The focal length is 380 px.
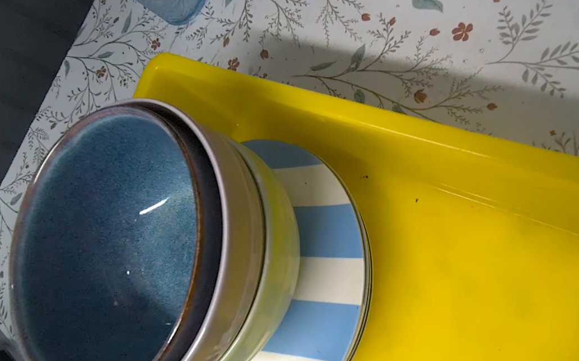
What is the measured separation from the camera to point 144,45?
20.10 inches

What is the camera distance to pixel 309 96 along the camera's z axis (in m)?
0.238

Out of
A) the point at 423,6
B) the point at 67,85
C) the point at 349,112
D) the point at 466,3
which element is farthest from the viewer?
the point at 67,85

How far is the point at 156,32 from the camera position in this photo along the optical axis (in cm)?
50.6

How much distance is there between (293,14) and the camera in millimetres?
399

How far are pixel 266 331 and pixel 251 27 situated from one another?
31.3cm

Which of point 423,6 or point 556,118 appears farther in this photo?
point 423,6

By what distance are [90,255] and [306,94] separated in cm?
16.8

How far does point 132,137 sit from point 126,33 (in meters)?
0.350

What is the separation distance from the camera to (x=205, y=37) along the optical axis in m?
0.459

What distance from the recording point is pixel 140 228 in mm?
282

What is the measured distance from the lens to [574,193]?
0.157 m

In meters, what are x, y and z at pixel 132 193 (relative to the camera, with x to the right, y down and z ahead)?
(-0.098, 0.009, 0.273)

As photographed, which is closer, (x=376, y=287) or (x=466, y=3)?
(x=376, y=287)

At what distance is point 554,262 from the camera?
215 mm

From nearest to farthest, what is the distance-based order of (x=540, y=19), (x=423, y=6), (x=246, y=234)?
(x=246, y=234), (x=540, y=19), (x=423, y=6)

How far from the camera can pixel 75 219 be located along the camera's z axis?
266 millimetres

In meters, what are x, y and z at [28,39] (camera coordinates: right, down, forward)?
(-0.344, -0.178, 0.615)

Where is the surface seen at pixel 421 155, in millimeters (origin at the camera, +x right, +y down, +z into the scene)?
(79, -14, 215)

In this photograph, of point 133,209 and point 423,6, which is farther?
point 423,6

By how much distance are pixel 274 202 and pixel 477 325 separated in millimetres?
156

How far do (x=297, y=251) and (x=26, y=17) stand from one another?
0.564 m

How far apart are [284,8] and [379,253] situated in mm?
262
